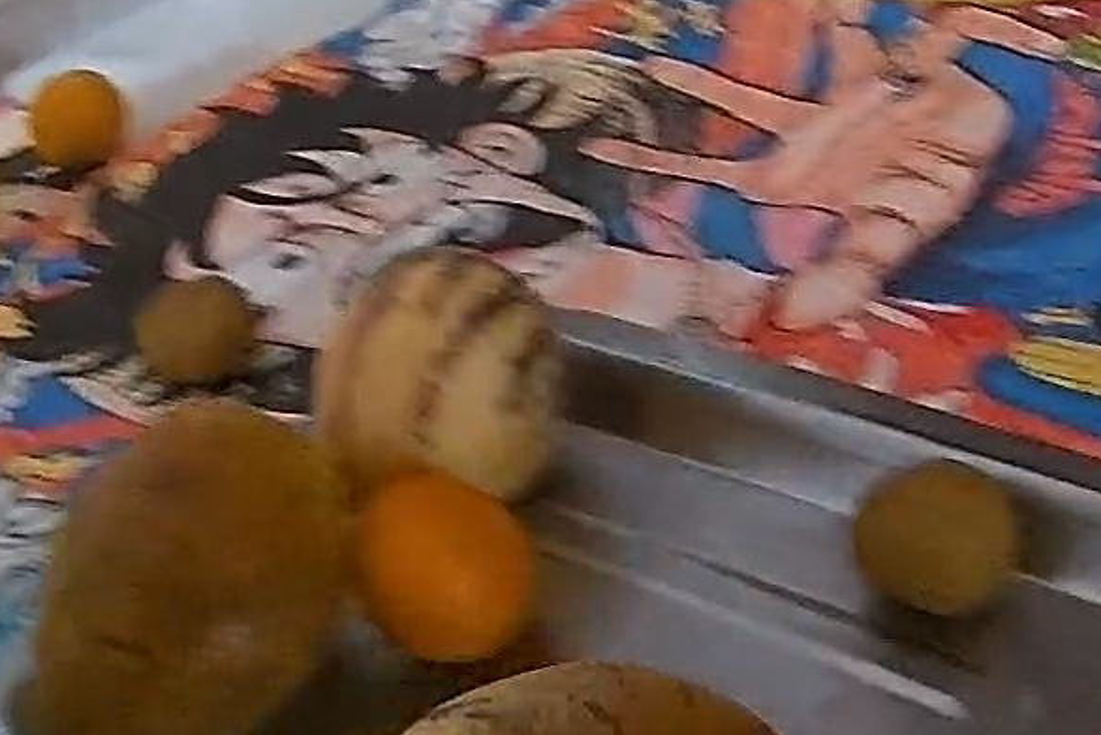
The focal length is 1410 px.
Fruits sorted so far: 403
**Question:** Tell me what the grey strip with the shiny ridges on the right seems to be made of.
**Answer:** It looks like smooth, shiny metal, though it could be glossy plastic.

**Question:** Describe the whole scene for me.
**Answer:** Several fruits, including orange ones, small brown ones and a striped pale one, are spread over a surface. Behind and beneath some of them is a colorful comic-style picture of a person with dark hair. A shiny grey ridged area runs along the right side, and the photo is a bit blurry.

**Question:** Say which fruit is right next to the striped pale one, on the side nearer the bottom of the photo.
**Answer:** A bright orange fruit is right next to it, just below it in the view.

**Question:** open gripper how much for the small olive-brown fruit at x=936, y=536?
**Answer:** approx. 0.028 m

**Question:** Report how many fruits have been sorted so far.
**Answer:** 403 fruits

